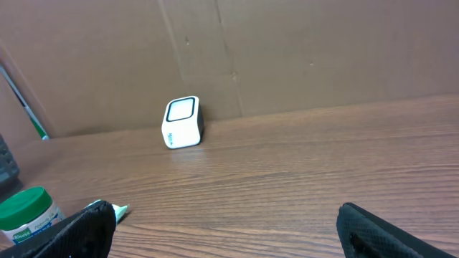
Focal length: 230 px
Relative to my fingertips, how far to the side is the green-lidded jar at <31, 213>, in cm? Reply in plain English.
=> The lateral move that lines the hand up with the green-lidded jar at <31, 213> is 28.2 cm to the left.
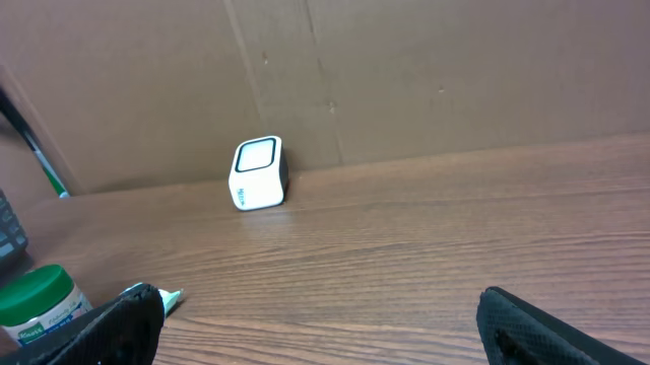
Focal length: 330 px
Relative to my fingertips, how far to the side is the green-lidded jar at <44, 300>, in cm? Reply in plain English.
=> The lateral move that lines the hand up with the green-lidded jar at <44, 300> is 28.2 cm to the left.
